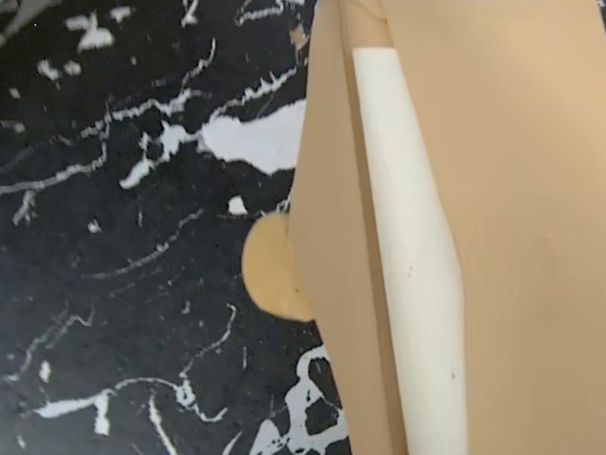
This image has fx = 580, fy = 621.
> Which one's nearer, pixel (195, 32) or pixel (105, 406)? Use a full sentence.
Checking pixel (195, 32) against pixel (105, 406), the one with less depth is pixel (105, 406).
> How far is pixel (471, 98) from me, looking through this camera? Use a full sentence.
In this image, the depth of pixel (471, 98) is roughly 21.4 cm.
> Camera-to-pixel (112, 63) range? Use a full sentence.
Seen from the camera, pixel (112, 63) lies at a depth of 21.9 cm.
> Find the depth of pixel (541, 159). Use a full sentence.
The camera is separated from pixel (541, 159) by 20.7 cm.
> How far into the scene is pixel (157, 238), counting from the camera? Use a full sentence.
Pixel (157, 238) lies at roughly 19.7 cm from the camera.
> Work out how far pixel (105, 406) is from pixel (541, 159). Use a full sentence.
Between pixel (105, 406) and pixel (541, 159), the distance is 16.3 cm.
